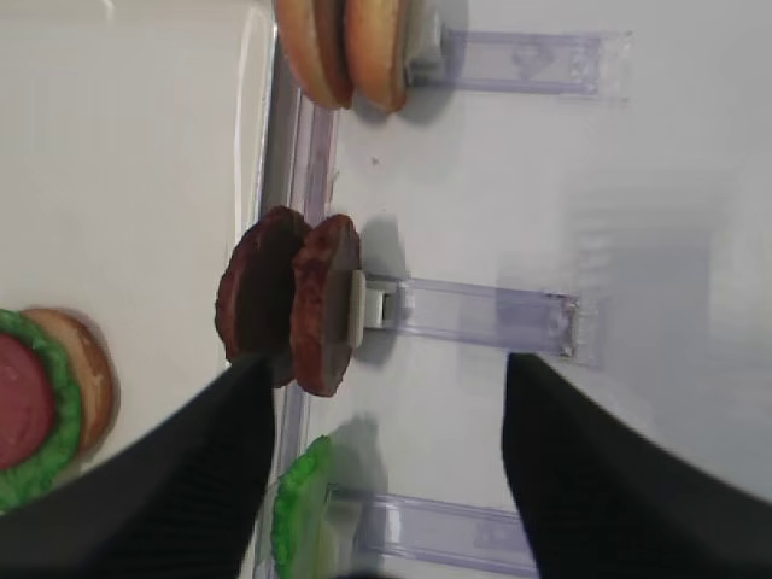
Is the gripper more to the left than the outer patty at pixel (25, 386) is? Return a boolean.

false

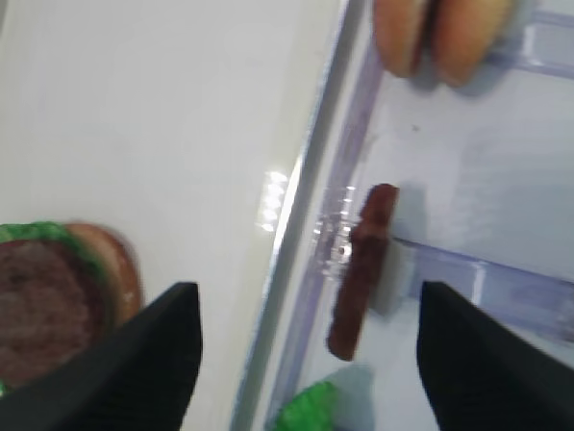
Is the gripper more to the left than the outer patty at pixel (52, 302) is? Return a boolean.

false

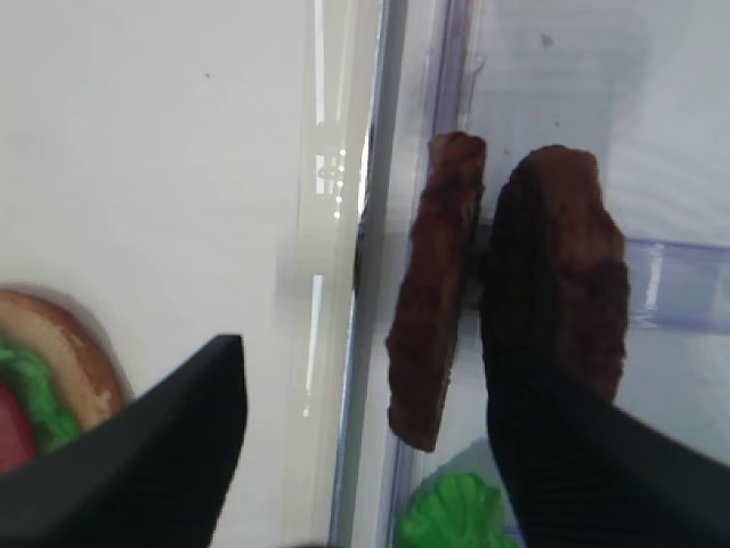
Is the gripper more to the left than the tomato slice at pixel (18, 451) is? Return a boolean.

false

